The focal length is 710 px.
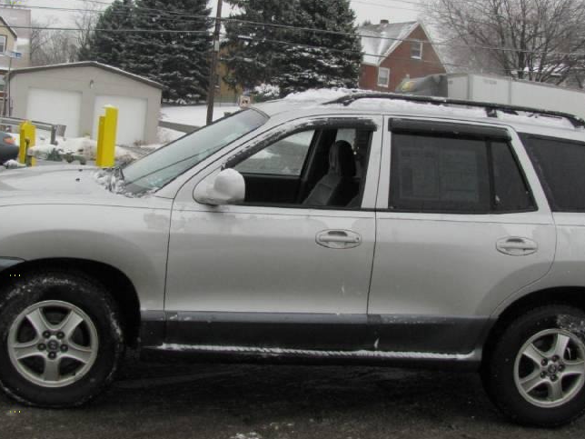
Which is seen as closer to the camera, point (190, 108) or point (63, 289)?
point (63, 289)

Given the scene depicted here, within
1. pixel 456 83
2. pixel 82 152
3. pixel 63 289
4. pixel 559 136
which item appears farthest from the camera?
pixel 456 83

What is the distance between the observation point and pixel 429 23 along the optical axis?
53.2 meters

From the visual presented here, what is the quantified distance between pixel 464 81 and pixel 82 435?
25877 mm

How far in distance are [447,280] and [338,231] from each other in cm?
67

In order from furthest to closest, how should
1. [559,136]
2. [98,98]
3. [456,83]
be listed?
[98,98] > [456,83] > [559,136]

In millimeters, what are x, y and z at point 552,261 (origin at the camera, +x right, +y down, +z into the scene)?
(1461, 232, 4013)

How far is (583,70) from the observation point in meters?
48.1

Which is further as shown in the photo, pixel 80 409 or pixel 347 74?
pixel 347 74

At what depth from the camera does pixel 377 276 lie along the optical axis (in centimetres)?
387

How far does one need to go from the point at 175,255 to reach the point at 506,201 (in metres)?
1.89

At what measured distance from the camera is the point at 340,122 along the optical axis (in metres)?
4.06

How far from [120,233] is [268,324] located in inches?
35.6

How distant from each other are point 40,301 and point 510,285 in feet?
8.26

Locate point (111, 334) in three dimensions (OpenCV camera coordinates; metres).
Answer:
(-0.93, 0.58, 3.69)

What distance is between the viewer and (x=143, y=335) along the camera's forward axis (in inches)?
147

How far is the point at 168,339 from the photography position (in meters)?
3.76

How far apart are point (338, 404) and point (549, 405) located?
3.96 ft

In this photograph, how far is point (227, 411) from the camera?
405 centimetres

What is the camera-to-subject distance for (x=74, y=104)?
37.3m

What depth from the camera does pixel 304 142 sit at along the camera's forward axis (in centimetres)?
472

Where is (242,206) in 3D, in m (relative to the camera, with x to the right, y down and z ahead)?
(-0.27, -0.07, 3.78)

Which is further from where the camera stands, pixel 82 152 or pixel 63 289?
pixel 82 152
